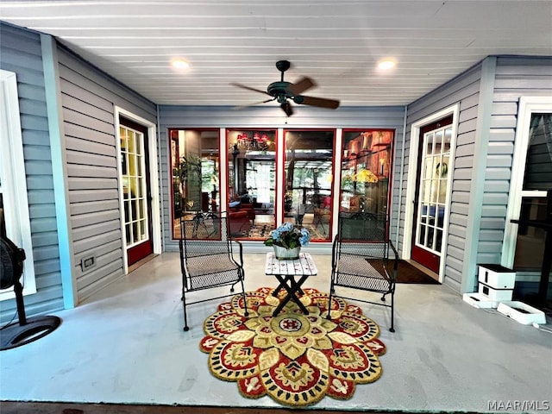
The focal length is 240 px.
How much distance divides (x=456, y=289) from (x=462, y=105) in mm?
2179

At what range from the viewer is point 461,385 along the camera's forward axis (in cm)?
150

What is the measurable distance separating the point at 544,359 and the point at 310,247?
9.52ft

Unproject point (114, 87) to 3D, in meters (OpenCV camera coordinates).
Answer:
(-2.06, -1.52, 3.02)

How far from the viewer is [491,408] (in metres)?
1.35

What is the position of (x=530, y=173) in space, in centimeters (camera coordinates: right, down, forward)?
(278, -36, 259)

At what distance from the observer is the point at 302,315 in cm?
225

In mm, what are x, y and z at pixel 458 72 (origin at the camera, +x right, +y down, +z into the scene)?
(2151, -1582, 2797)

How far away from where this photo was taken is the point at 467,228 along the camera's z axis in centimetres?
268

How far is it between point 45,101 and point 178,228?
2.57 meters

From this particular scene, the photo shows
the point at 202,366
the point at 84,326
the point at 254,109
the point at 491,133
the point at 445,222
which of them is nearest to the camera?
the point at 202,366

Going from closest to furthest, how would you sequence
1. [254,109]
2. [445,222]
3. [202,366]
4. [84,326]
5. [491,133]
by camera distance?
[202,366] < [84,326] < [491,133] < [445,222] < [254,109]

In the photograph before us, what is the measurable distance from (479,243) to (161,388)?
3273 mm

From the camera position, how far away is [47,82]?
216 cm

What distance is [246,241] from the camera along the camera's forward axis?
169 inches

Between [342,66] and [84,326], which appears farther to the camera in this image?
[342,66]

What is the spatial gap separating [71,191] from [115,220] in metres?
0.76

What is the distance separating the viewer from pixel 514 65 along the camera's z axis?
247 centimetres

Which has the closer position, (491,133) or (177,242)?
(491,133)

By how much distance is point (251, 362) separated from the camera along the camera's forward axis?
1.64 m

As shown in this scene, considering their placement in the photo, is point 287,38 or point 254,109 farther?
point 254,109

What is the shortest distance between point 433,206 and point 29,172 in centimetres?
472

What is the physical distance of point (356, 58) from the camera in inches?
98.3
